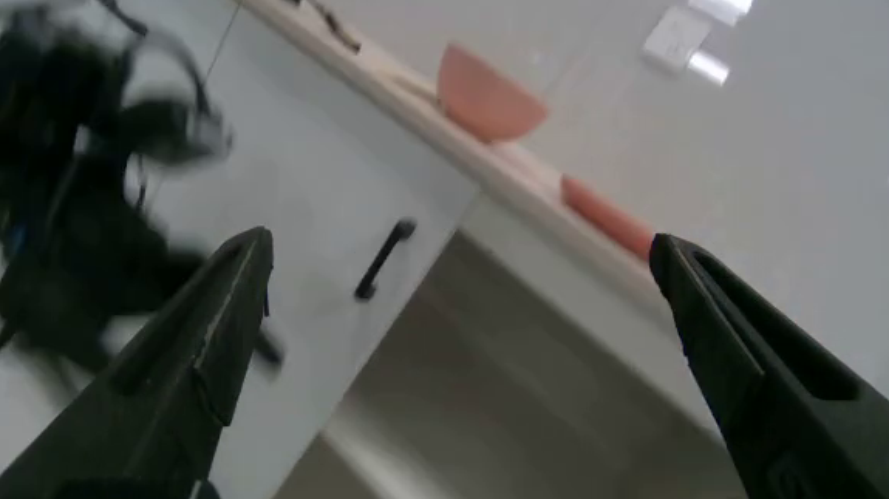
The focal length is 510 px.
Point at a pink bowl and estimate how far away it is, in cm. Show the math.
Pixel: (489, 104)
Edge pixels: (440, 71), (528, 131)
Span in pixels = sqrt((528 - 440)^2 + (131 - 71)^2) = 107 px
True span ≈ 12.3 cm
Depth = focal length * true span / span in pixels = 510 * 12.3 / 107 = 58.6 cm
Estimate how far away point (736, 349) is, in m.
0.089
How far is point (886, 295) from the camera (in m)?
0.812
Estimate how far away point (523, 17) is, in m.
1.017
